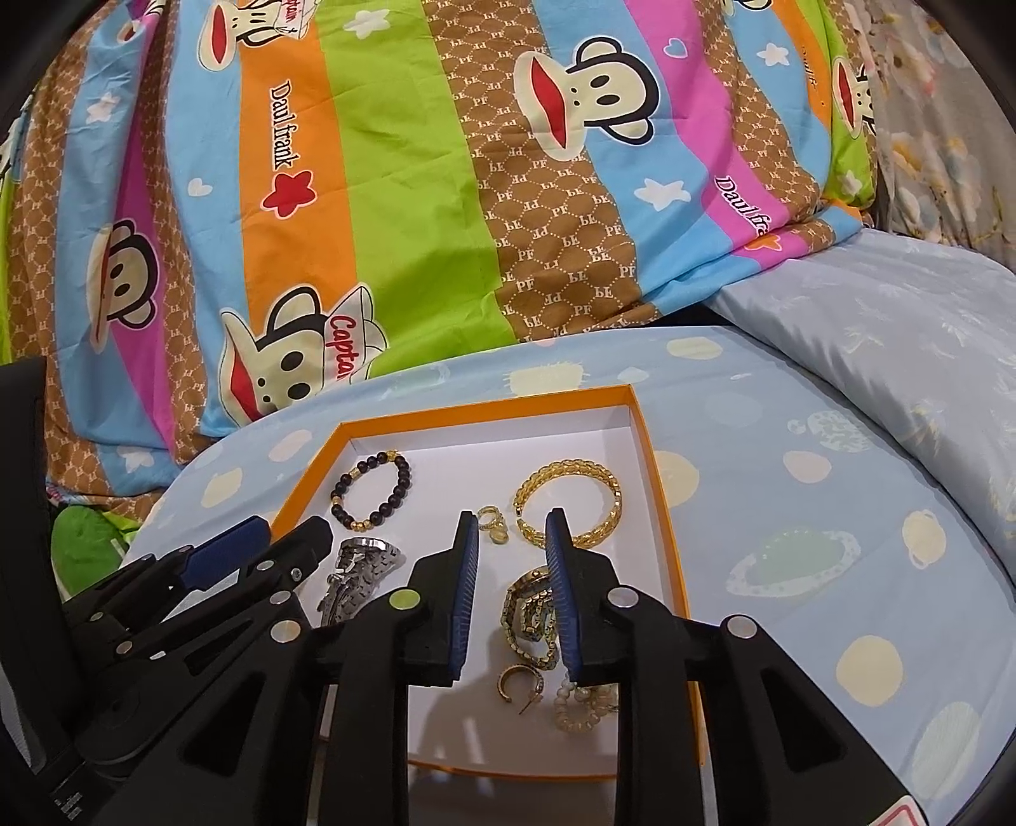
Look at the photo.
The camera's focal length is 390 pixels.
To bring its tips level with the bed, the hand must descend 2.0 in.
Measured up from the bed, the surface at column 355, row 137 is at 10.9 in.
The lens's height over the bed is 6.0 in.
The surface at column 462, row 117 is 10.3 in above the bed.
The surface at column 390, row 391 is 0.0 in above the bed.
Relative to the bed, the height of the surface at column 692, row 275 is 1.7 in.
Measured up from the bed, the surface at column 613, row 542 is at 0.0 in.
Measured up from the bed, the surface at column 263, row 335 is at 3.4 in.
